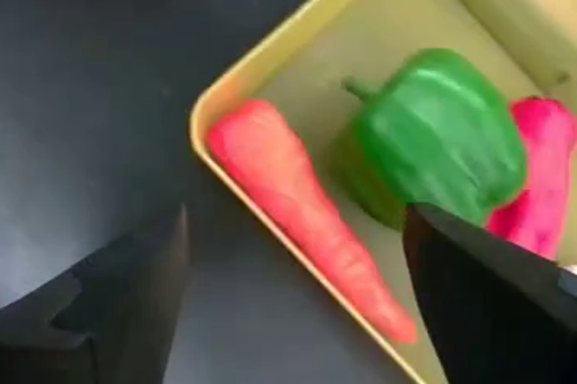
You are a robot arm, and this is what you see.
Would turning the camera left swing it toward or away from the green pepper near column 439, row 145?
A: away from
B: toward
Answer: A: away from
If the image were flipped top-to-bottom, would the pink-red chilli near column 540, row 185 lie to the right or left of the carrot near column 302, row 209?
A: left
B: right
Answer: B: right
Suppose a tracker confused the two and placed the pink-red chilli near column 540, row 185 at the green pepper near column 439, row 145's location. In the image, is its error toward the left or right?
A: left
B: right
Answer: A: left
